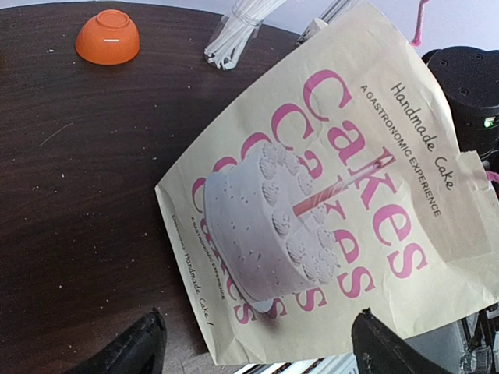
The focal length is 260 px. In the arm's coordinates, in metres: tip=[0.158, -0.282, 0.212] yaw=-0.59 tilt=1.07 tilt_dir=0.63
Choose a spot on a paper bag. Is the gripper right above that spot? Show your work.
Paper bag: pixel (328, 200)
Where the gripper would land: (159, 326)
Gap right in the image: about 0.052 m
Gap up in the image: about 0.075 m
Image right, in the arm's axes = (cos(yaw), sin(yaw)) = (cos(-0.59), sin(-0.59)) = (0.831, -0.556)
Image up, in the arm's axes = (-sin(yaw), cos(yaw)) = (0.556, 0.831)
Move = gap right * image right + gap up * image up = 0.052 * (0.831, -0.556) + 0.075 * (0.556, 0.831) = (0.085, 0.033) m
Target = tip + move = (0.158, -0.282) + (0.085, 0.033) = (0.243, -0.249) m
Length of the move = sqrt(0.085^2 + 0.033^2) = 0.091 m
Lined up (within 0.02 m)? 0.091 >= 0.02, so no
